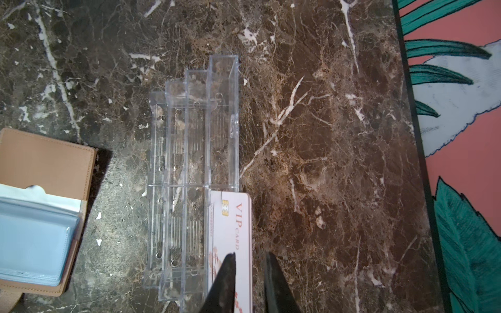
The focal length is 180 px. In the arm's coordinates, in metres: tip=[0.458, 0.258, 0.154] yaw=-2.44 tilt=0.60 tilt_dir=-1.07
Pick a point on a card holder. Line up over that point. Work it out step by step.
Card holder: at (42, 258)
Where the gripper would land: (241, 246)
Offset right in the image ~ -0.208 m
Offset up in the image ~ -0.032 m
Image right, in the arm's axes = (cos(yaw), sin(yaw)) = (cos(-2.44), sin(-2.44)) = (-0.764, -0.645)
Image up, in the arm's axes = (-sin(yaw), cos(yaw)) = (0.645, -0.764)
Move = offset right * image right + offset up * image up = -0.208 * (-0.764, -0.645) + (-0.032) * (0.645, -0.764) = (0.138, 0.159) m
New position = tip + move = (0.458, 0.258) + (0.138, 0.159) = (0.596, 0.417) m
Length of the move = sqrt(0.138**2 + 0.159**2) = 0.211 m
Lined up already (within 0.02 m)? 0.211 >= 0.02, so no
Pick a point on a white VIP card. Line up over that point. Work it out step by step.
White VIP card: at (230, 226)
Where the gripper would land: (241, 246)
Offset right in the image ~ -0.007 m
Offset up in the image ~ 0.010 m
Image right, in the arm's axes = (cos(yaw), sin(yaw)) = (cos(-2.44), sin(-2.44)) = (-0.764, -0.645)
Image up, in the arm's axes = (-sin(yaw), cos(yaw)) = (0.645, -0.764)
Move = offset right * image right + offset up * image up = -0.007 * (-0.764, -0.645) + 0.010 * (0.645, -0.764) = (0.012, -0.003) m
New position = tip + move = (0.458, 0.258) + (0.012, -0.003) = (0.470, 0.255) m
Length of the move = sqrt(0.012**2 + (-0.003)**2) = 0.012 m
Lined up already (within 0.02 m)? 0.012 < 0.02, so yes
